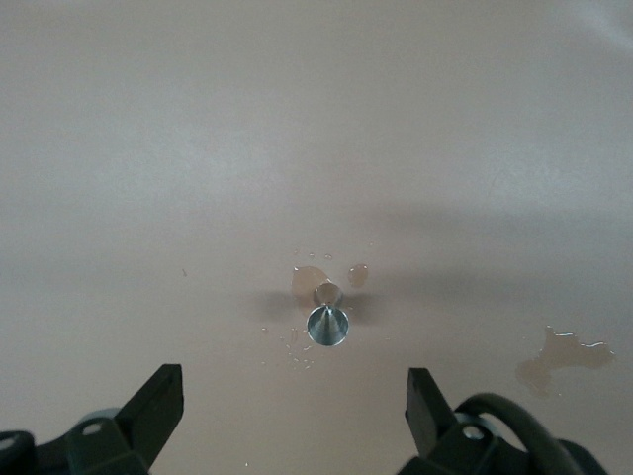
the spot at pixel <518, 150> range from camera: 51.6 cm
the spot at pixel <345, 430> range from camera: 57.6 cm
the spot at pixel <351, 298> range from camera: 54.6 cm
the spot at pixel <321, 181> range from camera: 52.3 cm
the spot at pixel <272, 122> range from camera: 51.3 cm
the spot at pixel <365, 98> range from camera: 50.8 cm
